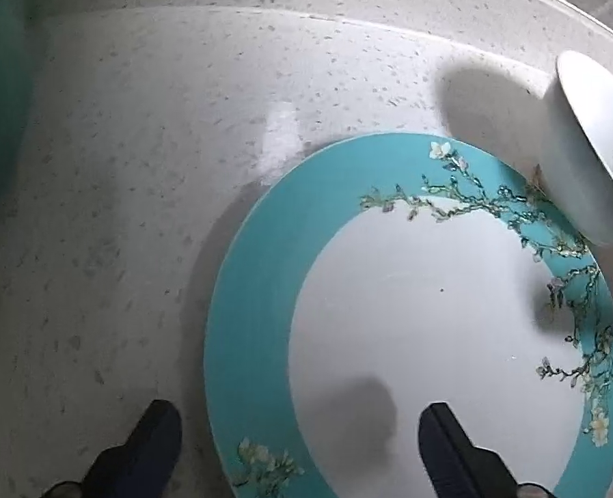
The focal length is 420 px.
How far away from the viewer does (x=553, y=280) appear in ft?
0.55

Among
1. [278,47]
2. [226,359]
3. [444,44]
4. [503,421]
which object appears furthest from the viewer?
[444,44]

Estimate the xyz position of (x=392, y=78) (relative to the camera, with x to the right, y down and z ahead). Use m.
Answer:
(0.041, -0.083, 0.190)

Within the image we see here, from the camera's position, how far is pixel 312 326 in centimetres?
12.9

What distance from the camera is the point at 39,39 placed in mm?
147

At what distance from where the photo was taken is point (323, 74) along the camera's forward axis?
17.8 centimetres

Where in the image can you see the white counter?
[150, 205]

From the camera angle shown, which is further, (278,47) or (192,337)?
(278,47)

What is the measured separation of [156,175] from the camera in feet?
0.45

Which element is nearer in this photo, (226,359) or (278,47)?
(226,359)

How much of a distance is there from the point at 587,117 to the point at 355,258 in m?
0.18

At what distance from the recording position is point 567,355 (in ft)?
0.51

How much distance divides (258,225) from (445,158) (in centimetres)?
8.6

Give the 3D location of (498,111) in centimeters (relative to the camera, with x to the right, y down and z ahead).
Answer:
(10.4, -7.8, 20.8)

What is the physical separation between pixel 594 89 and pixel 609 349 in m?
0.15

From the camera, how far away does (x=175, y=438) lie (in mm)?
102

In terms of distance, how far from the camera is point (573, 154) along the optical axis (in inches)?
6.19

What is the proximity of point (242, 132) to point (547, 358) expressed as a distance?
0.498 ft
